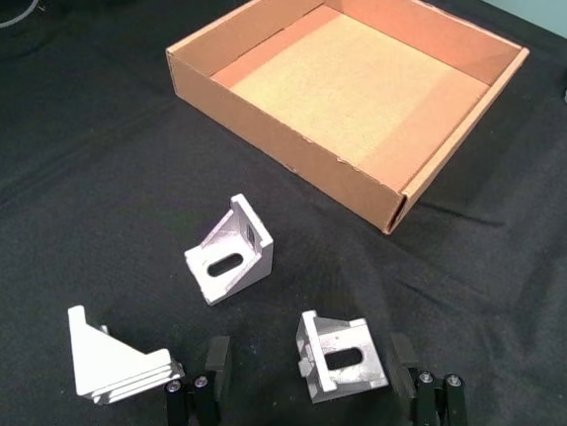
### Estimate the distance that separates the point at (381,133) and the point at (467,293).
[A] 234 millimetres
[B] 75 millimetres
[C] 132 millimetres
[C]

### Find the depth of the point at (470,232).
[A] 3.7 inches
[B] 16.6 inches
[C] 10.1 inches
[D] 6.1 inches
[C]

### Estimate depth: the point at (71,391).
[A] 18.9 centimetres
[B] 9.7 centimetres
[A]

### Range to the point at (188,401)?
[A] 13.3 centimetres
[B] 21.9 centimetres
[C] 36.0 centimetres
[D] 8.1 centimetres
[A]

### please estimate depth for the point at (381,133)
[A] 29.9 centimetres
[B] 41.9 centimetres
[A]

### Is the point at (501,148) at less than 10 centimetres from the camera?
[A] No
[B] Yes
[A]

